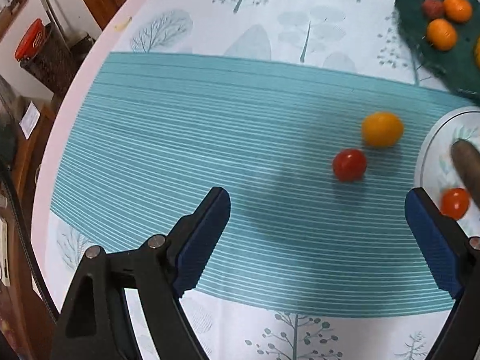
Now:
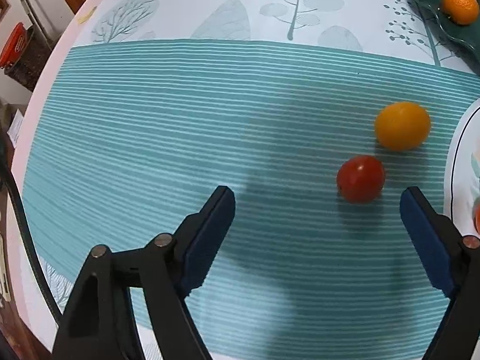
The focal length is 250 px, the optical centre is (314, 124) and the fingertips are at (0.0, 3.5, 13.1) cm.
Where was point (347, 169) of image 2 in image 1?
[339, 157]
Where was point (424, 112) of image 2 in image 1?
[398, 121]
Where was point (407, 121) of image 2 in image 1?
[384, 127]
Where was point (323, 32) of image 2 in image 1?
[327, 57]
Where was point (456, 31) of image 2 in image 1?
[436, 56]
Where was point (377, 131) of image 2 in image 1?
[363, 133]
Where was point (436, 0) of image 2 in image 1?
[422, 30]
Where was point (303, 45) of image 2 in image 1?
[311, 66]
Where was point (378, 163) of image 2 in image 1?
[362, 155]
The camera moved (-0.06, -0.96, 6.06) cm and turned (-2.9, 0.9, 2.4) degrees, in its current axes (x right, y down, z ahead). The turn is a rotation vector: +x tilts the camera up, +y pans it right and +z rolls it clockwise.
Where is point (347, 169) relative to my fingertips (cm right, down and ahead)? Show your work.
Same point in image 1: (339, 157)
Lens distortion: small
Without the rotation = (339, 157) rotated by (2.9, -0.9, -2.4) degrees = (336, 143)
Parallax in y = 143 − 169 = -26 px
Pixels from centre = 143 − 124 = 19 px
Depth = (focal length × move down − pixels from centre × move ahead) / parallax = (250 × (-0.96) − 19 × 6.06) / (-26) = (-240 − 115.14) / (-26) = -355.14 / (-26) = 13.7 cm
Right of the camera = (x − centre x) × depth / focal length = (347 − 314) × 13.7 / 250 = 1.8 cm
Down from the camera = (y − centre y) × depth / focal length = (169 − 124) × 13.7 / 250 = 2.5 cm
Offset = (right, down, depth) − fingertips = (1.8, 2.5, 13.7) − (0.0, 3.5, 13.1) = (1.8, -1.0, 0.6) cm
Between the fingers? maybe
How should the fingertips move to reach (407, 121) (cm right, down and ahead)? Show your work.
Same point in image 1: (384, 127)
Lens distortion: too large to triangulate
Depth by eye ≈ 13.8 cm
Right of the camera ≈ 5.4 cm
Down from the camera ≈ -0.2 cm
Offset = (right, down, depth) − fingertips = (5.4, -0.2, 13.8) − (0.0, 3.5, 13.1) = (5.4, -3.7, 0.7) cm
Between the fingers? no
